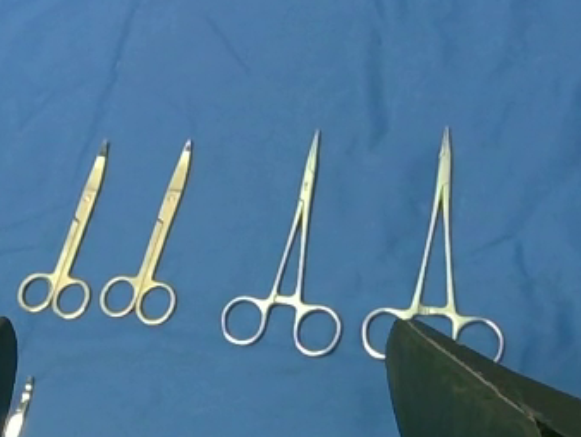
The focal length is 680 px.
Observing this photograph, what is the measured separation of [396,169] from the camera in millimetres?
446

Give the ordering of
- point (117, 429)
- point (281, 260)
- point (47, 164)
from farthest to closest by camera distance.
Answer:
point (47, 164) → point (281, 260) → point (117, 429)

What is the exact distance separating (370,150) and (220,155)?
0.101 meters

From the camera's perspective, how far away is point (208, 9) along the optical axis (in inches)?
21.08

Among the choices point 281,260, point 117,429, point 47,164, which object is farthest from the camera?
point 47,164

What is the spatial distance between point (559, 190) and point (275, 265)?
17.4cm

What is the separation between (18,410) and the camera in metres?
0.399

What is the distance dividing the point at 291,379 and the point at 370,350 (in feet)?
0.157

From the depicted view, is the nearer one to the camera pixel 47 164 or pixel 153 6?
pixel 47 164

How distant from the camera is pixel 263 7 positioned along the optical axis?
1.730 ft

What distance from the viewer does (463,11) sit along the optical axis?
496 mm

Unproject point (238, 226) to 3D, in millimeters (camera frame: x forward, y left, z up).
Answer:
(442, 35, -5)

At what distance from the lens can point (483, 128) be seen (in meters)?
0.450

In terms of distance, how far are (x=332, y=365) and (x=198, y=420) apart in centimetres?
8.3

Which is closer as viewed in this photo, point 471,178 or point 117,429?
point 117,429

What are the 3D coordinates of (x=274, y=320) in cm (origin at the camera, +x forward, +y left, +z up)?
(40.9, 1.1, -6.2)

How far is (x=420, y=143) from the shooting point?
17.80 inches

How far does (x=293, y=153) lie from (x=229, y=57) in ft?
0.334

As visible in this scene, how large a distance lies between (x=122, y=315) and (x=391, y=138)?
8.23 inches

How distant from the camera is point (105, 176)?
0.475 metres

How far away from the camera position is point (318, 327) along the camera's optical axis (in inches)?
15.88

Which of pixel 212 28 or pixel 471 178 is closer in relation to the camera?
pixel 471 178

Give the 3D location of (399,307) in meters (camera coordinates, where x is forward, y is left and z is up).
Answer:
(0.403, -0.062, -0.051)
